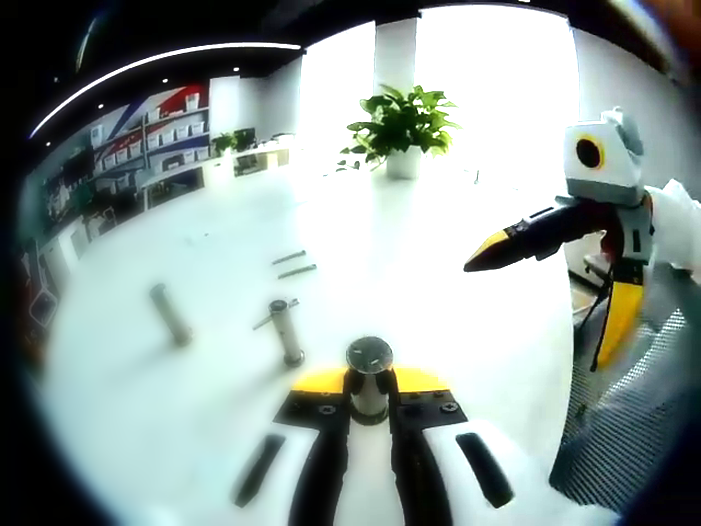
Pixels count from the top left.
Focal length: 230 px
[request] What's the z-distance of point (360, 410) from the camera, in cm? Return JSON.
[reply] {"answer_cm": 10.9}
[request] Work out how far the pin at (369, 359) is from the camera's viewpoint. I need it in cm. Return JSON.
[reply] {"answer_cm": 9.2}
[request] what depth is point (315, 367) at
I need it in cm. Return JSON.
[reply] {"answer_cm": 17.7}
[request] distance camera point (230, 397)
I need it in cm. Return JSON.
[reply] {"answer_cm": 14.2}
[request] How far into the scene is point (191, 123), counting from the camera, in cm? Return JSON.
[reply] {"answer_cm": 319.2}
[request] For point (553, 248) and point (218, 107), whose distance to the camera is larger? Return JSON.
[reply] {"answer": "point (218, 107)"}
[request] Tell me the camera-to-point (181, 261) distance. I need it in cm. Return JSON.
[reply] {"answer_cm": 30.1}
